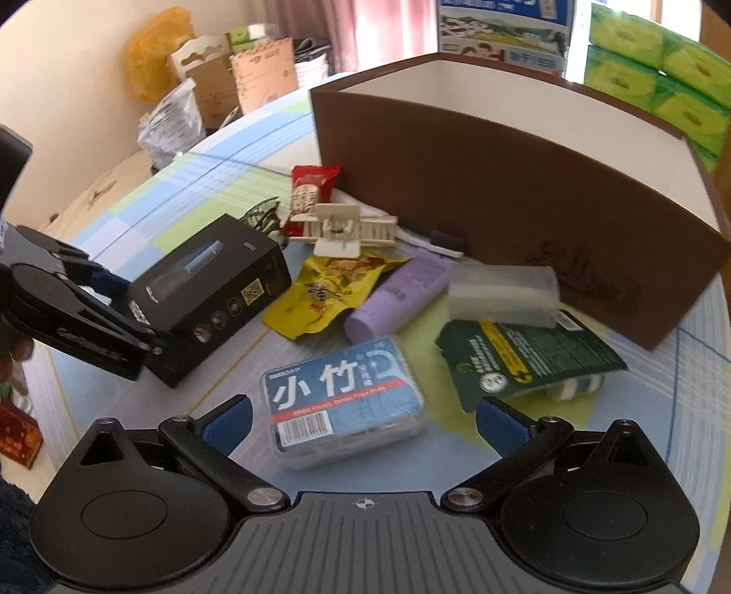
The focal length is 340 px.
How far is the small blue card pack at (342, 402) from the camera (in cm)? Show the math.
Physical span ≈ 7.8 cm
Edges: (270, 424), (414, 382)
Span in the image = √((414 - 270)² + (424 - 382)²) = 150 px
Distance = focal length · physical span / span in the image = 340 · 7.8 / 150 = 17.7 cm
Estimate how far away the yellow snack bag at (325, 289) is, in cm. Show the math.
Physical span ≈ 8.8 cm
Edges: (280, 333), (365, 251)
Span in the image = √((365 - 280)² + (333 - 251)²) = 118 px
Distance = focal length · physical span / span in the image = 340 · 8.8 / 118 = 25.4 cm
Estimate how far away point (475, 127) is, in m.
0.184
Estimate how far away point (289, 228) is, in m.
0.296
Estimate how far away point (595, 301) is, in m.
0.212
